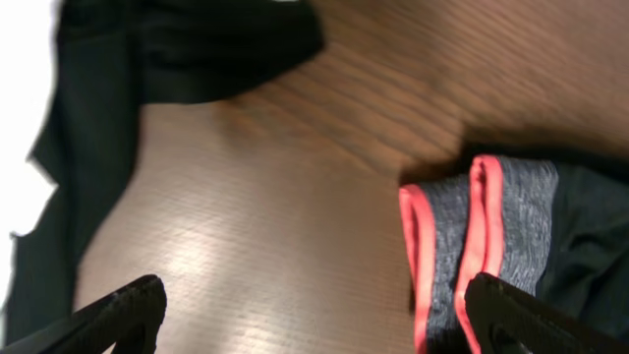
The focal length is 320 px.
Measure the sideways offset of the black garment at (149, 50) from the jaws. In mm, please. -> 89 millimeters left
What forward distance along the gripper's pointing direction separates the fingertips from the black garment at (149, 50) (mm)? -> About 111 millimeters
Tell me whether the black garment at (149, 50) is above or below the gripper axis in the wrist view, and how far. In mm, please. -> 58 millimeters up
